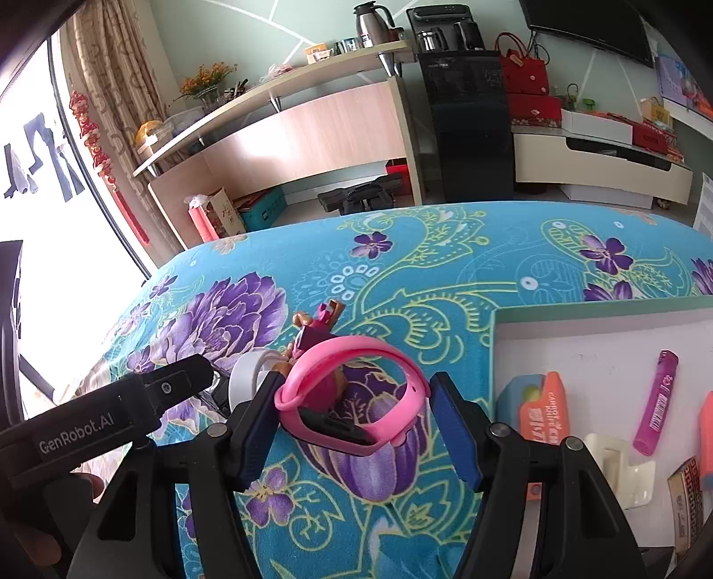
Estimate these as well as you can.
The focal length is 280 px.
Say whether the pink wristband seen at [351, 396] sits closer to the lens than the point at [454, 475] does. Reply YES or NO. NO
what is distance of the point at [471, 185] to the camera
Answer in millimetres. 1016 mm
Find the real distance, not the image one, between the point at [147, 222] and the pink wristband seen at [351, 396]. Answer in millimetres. 1537 mm
